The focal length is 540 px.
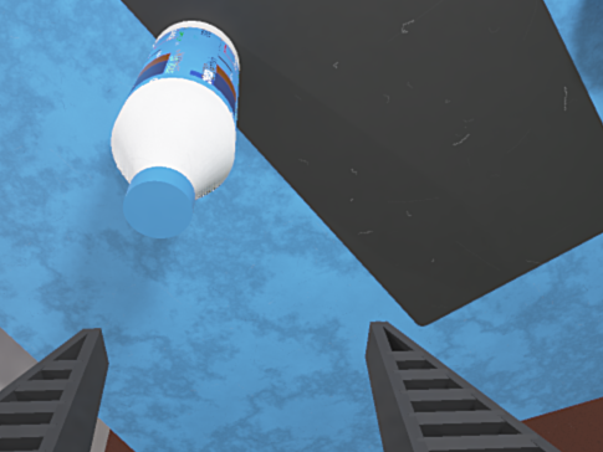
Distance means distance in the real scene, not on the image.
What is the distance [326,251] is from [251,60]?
188mm

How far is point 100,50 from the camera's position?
1.228ft

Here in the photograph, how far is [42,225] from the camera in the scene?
1.491ft

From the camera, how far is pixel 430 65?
40.1 cm

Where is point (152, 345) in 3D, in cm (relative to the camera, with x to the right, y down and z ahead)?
(-15.2, 12.2, 54.8)

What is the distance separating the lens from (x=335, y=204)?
465 millimetres

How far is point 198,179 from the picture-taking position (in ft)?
0.832

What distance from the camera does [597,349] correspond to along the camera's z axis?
599 millimetres

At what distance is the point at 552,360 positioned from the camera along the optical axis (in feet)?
1.984

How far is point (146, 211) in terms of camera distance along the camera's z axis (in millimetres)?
232

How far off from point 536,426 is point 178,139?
2023mm

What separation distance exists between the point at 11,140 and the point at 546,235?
1.510 ft

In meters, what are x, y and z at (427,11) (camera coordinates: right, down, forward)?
(0.087, -0.149, 0.378)
